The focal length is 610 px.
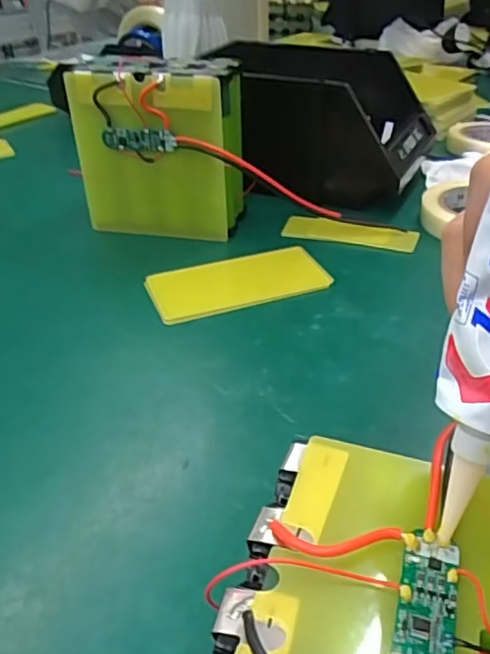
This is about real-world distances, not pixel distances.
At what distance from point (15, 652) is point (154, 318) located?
0.251m

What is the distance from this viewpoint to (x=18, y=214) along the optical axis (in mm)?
619

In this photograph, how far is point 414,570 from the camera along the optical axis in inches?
7.58

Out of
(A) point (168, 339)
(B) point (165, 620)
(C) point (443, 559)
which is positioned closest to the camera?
(C) point (443, 559)

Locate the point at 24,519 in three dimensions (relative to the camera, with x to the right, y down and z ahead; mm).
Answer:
(-111, 97, 306)

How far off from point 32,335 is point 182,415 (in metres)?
0.150

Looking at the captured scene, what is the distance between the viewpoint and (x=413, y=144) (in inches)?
24.33

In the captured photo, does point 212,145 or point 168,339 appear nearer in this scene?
point 168,339

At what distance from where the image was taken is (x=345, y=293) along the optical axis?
0.477 metres

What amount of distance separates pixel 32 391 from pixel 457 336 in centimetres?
29.5

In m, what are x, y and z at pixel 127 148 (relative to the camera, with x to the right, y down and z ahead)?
(-0.101, -0.152, 0.523)

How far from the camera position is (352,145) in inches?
25.08

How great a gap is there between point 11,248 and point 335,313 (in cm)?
31.4

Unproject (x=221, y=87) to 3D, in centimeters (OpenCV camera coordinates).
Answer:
(-1.9, -19.0, 48.5)

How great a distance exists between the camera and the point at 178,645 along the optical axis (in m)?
0.252

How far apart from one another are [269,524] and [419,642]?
0.200 feet

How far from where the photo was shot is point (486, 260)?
161 millimetres

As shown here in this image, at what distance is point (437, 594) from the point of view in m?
0.186

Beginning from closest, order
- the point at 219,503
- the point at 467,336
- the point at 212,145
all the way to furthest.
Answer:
1. the point at 467,336
2. the point at 219,503
3. the point at 212,145

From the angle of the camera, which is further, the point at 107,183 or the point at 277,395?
the point at 107,183

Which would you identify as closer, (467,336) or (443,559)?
(467,336)

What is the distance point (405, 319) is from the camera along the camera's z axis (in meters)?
0.442

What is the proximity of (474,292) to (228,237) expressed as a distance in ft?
1.321
